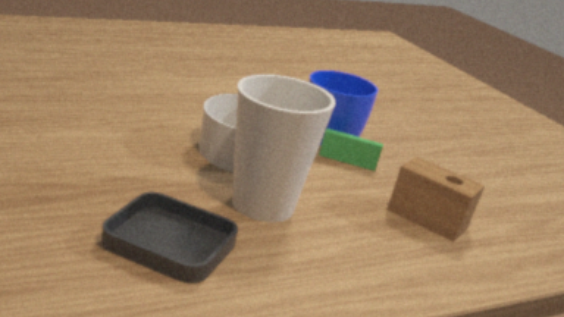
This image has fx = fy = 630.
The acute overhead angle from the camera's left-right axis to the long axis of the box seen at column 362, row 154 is 14 deg.
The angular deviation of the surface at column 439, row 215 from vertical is 0 deg.
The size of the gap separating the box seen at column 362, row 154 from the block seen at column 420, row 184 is 0.056 metres.
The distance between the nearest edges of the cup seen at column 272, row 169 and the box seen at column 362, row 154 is 0.108 metres.
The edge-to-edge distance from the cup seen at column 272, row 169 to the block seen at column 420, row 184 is 0.090 metres.
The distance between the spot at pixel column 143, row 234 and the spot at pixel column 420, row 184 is 0.258 metres.
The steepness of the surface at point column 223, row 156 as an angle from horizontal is 89 deg.
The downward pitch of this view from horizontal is 25 deg.
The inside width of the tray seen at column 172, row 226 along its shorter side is 0.072 metres.
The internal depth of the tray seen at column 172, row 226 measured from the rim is 0.013 metres.
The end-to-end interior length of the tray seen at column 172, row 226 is 0.085 metres.
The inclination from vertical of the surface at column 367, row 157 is 0 deg.
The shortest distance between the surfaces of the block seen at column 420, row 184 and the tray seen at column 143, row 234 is 0.173 metres.
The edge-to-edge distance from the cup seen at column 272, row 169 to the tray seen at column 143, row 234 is 0.036 metres.
